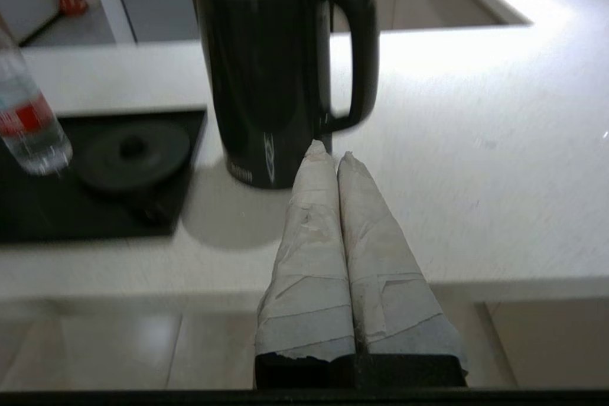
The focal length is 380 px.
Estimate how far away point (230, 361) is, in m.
1.189
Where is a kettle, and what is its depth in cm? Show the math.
Position in the image: (271, 68)
Edge pixels: (210, 85), (377, 85)
Apparent span = 377 - 210 = 167 px
True span ≈ 16.4 cm
Distance = focal length × true span / apparent span = 380 × 16.4 / 167 = 37.3 cm
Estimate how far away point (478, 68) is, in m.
0.630
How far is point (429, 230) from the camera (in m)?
0.395
